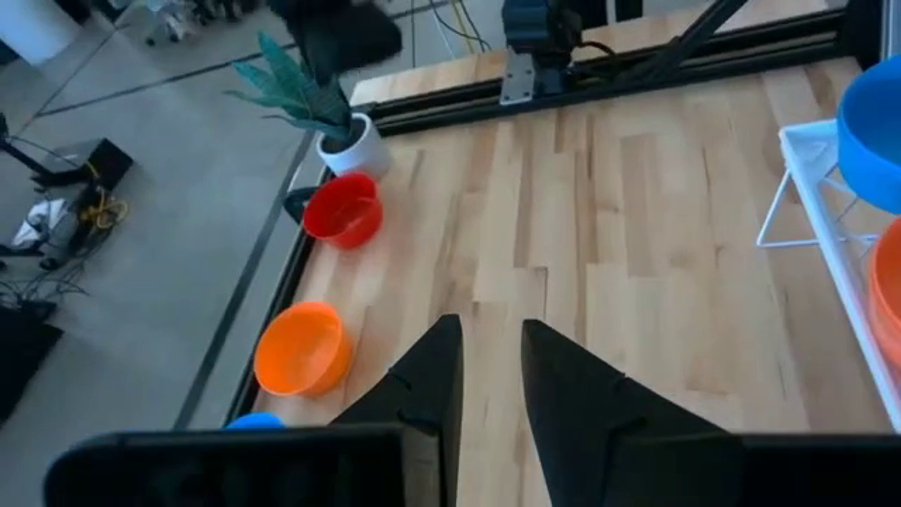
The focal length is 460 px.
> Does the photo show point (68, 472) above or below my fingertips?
below
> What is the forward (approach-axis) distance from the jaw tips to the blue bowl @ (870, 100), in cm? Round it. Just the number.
23
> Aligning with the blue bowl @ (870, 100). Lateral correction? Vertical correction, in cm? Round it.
right 27 / up 5
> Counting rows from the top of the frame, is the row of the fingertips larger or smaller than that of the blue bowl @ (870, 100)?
larger
